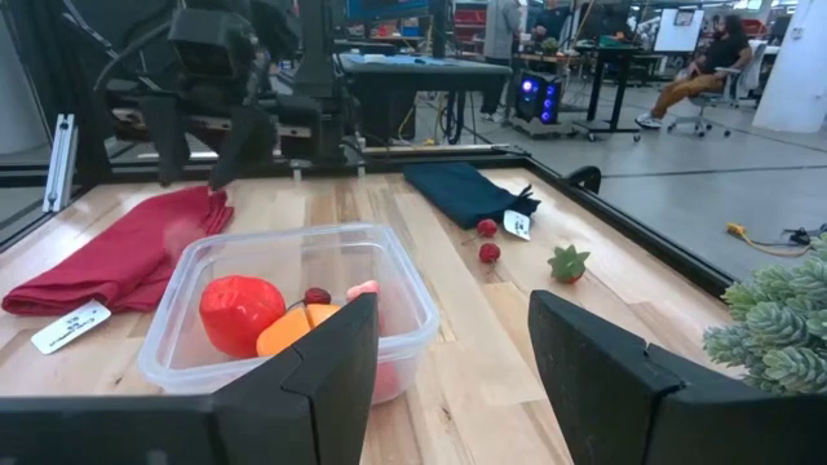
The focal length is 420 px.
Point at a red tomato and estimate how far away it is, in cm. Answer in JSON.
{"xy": [242, 301], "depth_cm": 29.6}
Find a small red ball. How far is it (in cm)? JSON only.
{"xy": [489, 251], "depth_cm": 46.2}
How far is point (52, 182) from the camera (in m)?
0.567
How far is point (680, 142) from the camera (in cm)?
435.4
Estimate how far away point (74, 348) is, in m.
0.325
